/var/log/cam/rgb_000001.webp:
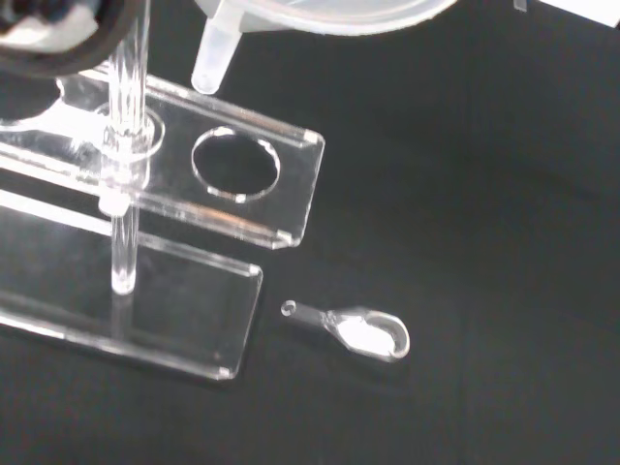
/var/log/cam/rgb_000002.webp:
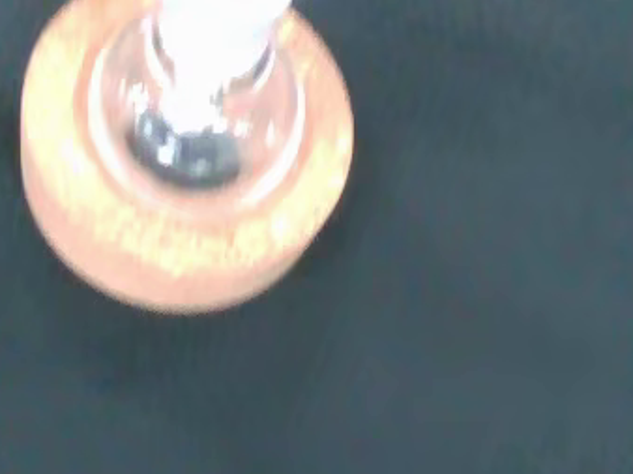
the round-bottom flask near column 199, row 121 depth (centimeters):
26
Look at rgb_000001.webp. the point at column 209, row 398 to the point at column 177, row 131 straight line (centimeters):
21
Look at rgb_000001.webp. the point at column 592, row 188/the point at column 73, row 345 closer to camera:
point at column 73, row 345
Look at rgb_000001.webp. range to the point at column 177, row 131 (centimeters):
30
